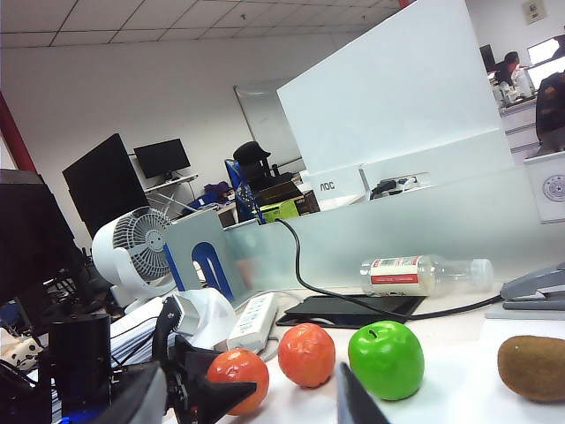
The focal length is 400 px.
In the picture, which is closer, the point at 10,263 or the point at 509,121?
the point at 10,263

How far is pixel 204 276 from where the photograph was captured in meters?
0.967

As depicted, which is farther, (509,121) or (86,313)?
(509,121)

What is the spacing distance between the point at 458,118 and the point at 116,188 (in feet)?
4.301

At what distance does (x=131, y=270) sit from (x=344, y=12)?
5879 mm

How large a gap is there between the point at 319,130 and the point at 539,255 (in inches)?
22.46

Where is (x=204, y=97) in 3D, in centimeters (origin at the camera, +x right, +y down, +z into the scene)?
(-100.0, -135.9, 483.2)

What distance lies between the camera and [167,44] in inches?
182.46

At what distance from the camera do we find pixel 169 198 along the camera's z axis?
4.142 metres

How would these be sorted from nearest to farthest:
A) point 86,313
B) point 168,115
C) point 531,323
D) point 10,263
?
1. point 531,323
2. point 10,263
3. point 86,313
4. point 168,115

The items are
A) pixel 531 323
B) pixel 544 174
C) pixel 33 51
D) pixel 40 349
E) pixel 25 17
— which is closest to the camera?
pixel 531 323

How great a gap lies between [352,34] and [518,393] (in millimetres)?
7240

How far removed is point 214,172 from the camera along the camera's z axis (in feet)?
15.403

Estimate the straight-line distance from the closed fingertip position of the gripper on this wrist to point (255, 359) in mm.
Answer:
451

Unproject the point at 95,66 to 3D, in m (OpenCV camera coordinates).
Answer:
(-1.920, -1.441, 4.039)

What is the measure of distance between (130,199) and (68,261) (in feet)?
0.986

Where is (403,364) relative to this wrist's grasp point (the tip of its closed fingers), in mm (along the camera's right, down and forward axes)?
(128, 121, 320)

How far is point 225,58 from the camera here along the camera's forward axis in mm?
5161

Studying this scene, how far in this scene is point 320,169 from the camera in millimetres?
1044

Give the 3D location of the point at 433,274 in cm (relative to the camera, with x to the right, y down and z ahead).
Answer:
(22.3, 9.7, 61.7)

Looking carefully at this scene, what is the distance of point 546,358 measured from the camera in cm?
34.5

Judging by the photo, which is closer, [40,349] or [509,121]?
[40,349]

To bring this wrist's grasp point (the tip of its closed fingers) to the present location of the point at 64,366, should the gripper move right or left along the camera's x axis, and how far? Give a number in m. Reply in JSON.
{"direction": "left", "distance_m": 0.217}

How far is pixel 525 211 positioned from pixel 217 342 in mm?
514

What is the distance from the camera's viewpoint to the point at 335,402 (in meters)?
0.472

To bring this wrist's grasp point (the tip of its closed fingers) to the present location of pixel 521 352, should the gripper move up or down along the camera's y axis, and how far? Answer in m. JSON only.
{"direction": "down", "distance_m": 0.089}

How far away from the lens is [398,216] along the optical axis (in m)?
0.678
